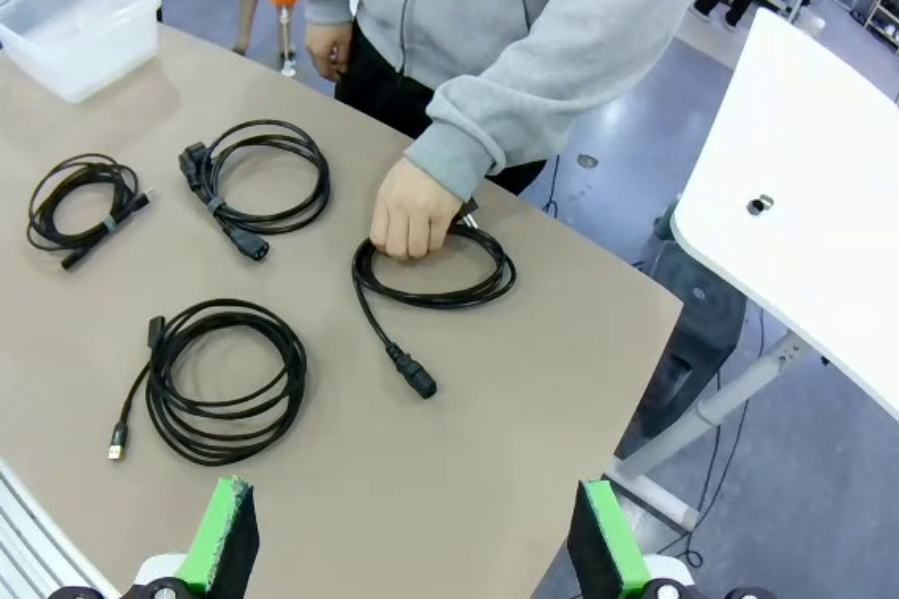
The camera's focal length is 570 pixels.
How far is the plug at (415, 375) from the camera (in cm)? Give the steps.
True span ≈ 6.2 cm
Endpoints: (387, 347), (434, 394)
Span in the image = √((434 − 387)² + (394 − 347)²) = 66 px
Depth = focal length × true span ÷ span in the image = 570 × 6.2 ÷ 66 = 53.5 cm
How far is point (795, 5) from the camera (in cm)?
300.3
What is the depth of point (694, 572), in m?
1.296
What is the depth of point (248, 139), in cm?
65.4
